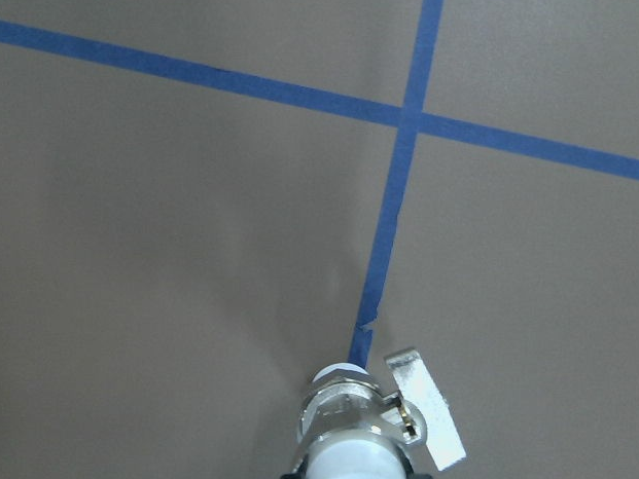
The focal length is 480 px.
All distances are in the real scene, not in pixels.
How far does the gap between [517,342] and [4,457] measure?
264 millimetres

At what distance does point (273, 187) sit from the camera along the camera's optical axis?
0.766ft

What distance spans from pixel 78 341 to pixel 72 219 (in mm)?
60

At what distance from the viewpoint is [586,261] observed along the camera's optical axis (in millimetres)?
239

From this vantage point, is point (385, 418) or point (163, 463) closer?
point (385, 418)

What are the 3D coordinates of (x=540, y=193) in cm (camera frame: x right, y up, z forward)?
(11.0, 2.3, 23.6)

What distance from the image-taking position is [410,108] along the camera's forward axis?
0.764ft

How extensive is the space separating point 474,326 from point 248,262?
0.386ft

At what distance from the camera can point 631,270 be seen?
0.785 feet

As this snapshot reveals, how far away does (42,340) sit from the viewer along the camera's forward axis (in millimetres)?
235

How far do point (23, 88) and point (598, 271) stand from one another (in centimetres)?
29.5

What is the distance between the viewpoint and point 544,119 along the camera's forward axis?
0.769ft

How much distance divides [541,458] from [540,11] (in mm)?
225

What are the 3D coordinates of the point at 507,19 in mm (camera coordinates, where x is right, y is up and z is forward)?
(91, 107, 231)

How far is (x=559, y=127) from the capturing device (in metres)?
0.235

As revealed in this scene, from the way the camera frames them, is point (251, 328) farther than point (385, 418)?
Yes

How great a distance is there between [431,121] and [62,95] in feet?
0.584

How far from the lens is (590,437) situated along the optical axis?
9.60 inches

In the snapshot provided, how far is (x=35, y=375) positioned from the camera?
0.775 ft

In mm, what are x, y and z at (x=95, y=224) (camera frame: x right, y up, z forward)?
(-109, 7, 233)

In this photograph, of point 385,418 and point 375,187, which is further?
point 375,187
